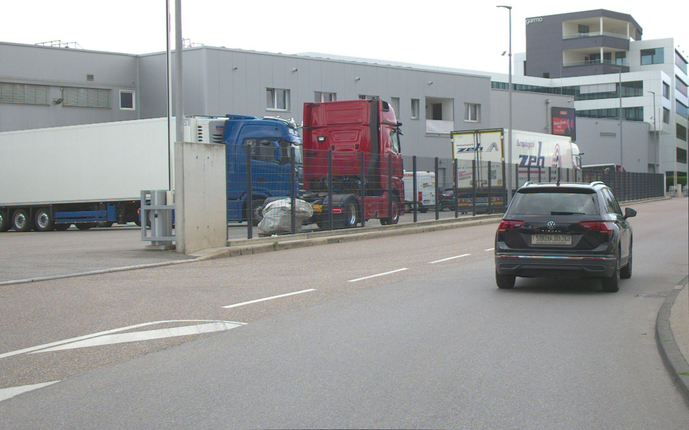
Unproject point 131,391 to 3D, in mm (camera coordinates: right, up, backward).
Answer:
(-1561, -1334, -9095)

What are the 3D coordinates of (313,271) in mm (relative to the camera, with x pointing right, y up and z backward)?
(-500, -1057, -21566)

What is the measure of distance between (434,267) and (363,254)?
11.6 feet

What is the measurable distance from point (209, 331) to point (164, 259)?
10151 millimetres

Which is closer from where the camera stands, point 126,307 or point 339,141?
point 126,307

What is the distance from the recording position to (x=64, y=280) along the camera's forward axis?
18498 millimetres

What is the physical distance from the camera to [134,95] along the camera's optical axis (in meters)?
73.8

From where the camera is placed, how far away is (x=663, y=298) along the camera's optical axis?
1735 centimetres

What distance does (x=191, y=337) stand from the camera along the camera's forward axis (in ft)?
41.0

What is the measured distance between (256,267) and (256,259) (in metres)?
1.87

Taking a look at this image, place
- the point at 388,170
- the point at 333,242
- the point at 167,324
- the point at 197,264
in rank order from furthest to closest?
1. the point at 388,170
2. the point at 333,242
3. the point at 197,264
4. the point at 167,324

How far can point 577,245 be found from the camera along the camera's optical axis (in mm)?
17180

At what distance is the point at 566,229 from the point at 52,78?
56398 millimetres

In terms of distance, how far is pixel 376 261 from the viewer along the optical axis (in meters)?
24.0

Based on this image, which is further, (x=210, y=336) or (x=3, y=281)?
(x=3, y=281)

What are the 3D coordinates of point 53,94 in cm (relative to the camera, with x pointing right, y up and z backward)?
(-1630, 654, -6934)

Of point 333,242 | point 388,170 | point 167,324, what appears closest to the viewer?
point 167,324

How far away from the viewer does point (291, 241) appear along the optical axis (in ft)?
92.3

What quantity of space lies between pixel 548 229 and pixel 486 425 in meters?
9.60

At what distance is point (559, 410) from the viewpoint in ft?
27.4

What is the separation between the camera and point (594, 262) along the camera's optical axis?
1696cm

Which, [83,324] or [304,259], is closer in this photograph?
[83,324]

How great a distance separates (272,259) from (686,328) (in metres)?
12.6
